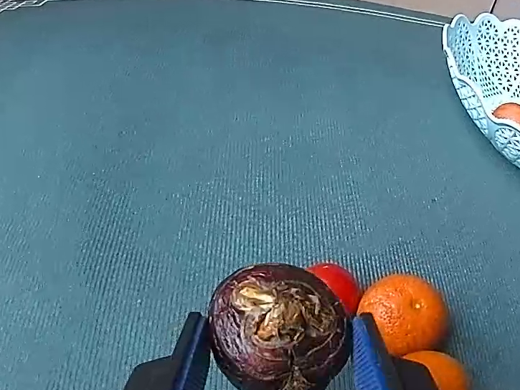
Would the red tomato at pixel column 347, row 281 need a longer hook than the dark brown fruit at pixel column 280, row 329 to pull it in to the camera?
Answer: yes
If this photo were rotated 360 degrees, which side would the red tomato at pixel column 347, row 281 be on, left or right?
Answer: right
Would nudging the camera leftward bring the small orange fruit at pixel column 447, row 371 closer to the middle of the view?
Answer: no
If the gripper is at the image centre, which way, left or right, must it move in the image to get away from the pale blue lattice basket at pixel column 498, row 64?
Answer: left
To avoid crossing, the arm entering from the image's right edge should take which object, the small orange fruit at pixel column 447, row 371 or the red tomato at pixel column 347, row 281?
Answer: the small orange fruit
